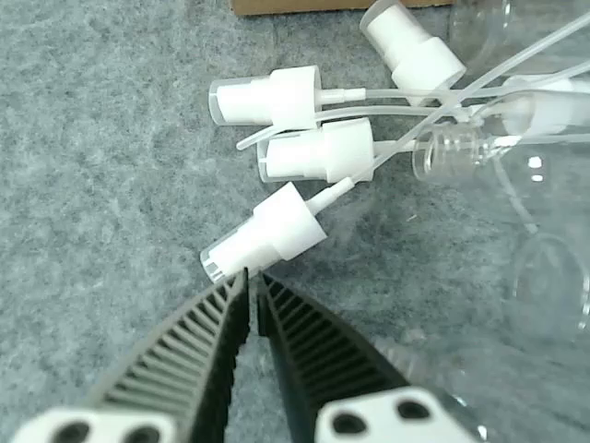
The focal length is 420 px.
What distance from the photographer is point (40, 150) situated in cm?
16.1

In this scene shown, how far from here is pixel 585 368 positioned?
0.438 ft

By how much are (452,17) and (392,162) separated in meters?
0.06

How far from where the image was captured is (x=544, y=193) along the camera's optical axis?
0.473ft

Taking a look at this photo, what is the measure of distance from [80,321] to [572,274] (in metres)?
0.17

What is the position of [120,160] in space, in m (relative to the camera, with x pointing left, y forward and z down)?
(0.066, 0.158, -0.025)

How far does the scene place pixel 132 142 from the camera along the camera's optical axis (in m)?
0.16

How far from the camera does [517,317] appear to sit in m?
0.14

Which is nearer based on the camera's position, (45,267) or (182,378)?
(182,378)

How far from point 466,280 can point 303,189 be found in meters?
0.07

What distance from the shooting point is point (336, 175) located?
140 millimetres

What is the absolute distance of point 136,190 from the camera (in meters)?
0.15

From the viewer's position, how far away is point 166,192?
0.15 metres

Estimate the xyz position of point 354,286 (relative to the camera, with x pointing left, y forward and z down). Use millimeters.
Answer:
(-21, 145, 21)

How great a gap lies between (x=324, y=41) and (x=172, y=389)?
0.430 ft

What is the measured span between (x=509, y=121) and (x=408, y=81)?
37mm

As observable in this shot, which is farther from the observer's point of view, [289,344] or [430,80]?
[430,80]

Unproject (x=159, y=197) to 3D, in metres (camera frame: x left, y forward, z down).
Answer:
(0.050, 0.154, -0.010)

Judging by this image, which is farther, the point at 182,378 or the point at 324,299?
the point at 324,299

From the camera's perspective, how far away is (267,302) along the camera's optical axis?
0.12m

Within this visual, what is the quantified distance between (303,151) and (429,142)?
4.4cm
